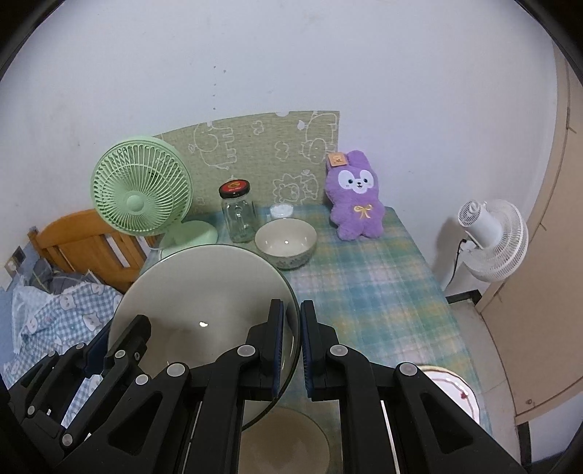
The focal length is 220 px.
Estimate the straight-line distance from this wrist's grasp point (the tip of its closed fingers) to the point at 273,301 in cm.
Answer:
2.3

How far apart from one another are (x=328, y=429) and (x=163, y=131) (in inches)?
28.33

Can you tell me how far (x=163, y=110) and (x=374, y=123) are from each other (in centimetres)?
54.4

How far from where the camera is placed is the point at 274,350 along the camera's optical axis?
0.077 m

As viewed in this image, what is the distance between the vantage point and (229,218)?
0.497 metres

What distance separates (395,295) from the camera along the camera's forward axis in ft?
1.324

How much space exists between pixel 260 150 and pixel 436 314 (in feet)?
1.814

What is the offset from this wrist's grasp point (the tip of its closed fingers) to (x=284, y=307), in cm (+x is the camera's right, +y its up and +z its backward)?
(-0.4, 0.5, 1.0)

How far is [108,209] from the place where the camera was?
0.317m

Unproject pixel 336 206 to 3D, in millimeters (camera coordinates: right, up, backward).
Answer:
(112, 103, -526)

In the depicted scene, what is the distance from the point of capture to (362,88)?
16.60 inches

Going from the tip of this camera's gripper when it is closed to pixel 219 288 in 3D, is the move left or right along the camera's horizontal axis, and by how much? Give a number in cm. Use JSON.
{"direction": "left", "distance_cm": 5.3}

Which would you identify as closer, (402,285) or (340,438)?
(340,438)

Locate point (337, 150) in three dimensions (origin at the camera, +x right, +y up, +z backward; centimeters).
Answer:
(12.4, 25.9, -53.8)

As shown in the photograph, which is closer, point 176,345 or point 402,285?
point 176,345

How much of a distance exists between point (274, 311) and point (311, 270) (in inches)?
14.62

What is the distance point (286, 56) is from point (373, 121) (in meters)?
0.272

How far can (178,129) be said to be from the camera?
1.536 ft

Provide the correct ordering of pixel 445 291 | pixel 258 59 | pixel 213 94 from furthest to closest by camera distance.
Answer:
pixel 445 291 → pixel 213 94 → pixel 258 59

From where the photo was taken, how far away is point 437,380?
224mm

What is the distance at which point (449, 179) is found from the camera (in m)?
0.584

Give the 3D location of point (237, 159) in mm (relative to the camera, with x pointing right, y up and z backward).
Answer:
(-138, 236, -544)

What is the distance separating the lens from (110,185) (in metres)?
0.284

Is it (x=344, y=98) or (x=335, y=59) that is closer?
(x=335, y=59)

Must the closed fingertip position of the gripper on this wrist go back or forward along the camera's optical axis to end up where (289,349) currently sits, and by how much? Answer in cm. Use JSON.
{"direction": "back", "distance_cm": 2.1}

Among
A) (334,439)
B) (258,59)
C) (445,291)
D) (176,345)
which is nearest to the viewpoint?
(176,345)

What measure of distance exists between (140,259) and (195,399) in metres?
0.846
